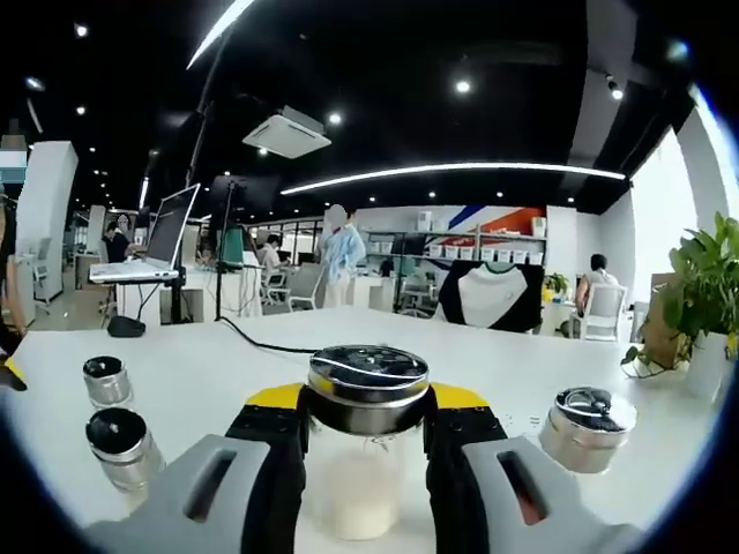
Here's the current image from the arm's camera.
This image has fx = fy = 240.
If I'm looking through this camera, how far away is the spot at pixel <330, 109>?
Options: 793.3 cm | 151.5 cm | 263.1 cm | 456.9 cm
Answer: 263.1 cm
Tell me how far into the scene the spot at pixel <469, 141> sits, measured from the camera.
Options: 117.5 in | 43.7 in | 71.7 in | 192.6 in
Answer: 117.5 in
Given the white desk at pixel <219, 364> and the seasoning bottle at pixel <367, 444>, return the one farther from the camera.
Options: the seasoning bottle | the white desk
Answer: the white desk
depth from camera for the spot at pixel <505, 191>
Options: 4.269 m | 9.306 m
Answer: 4.269 m
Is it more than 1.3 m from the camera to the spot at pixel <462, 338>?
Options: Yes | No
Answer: No
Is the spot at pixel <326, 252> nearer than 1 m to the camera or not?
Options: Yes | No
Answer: No
